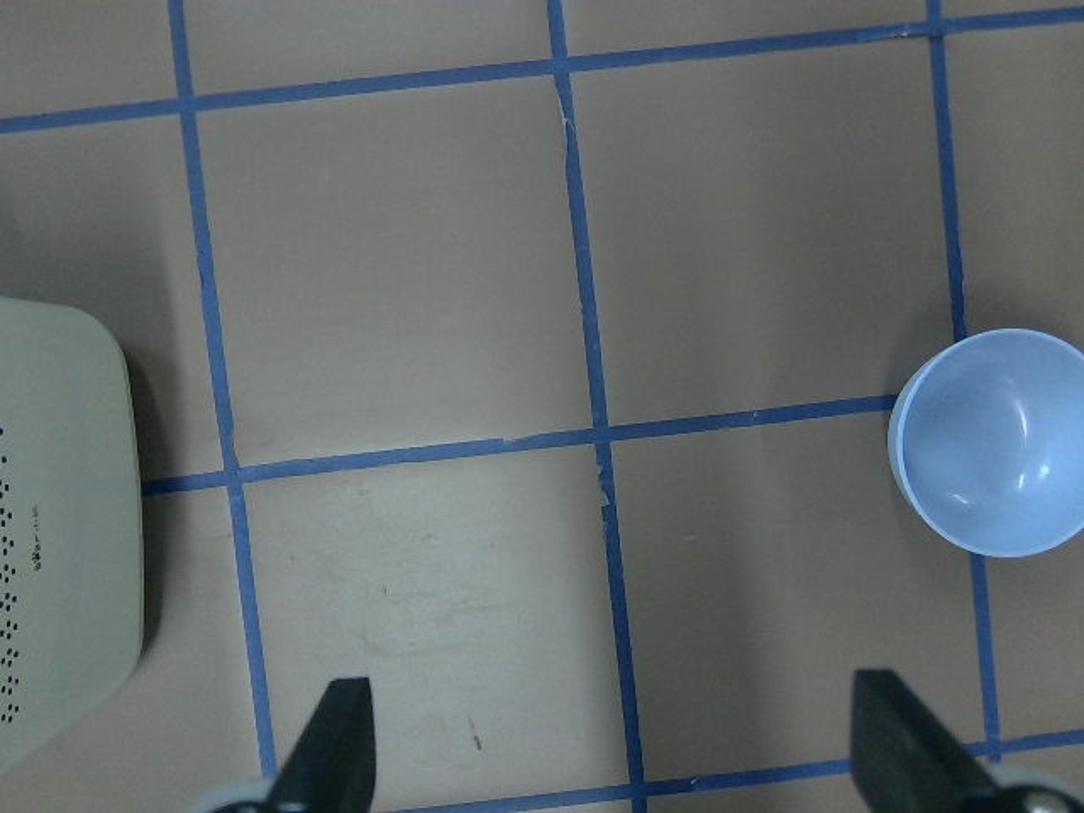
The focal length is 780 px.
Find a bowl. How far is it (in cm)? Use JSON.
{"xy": [988, 422], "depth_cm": 51.7}
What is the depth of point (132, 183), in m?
0.506
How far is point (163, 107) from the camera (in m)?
0.505
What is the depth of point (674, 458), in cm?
51.8
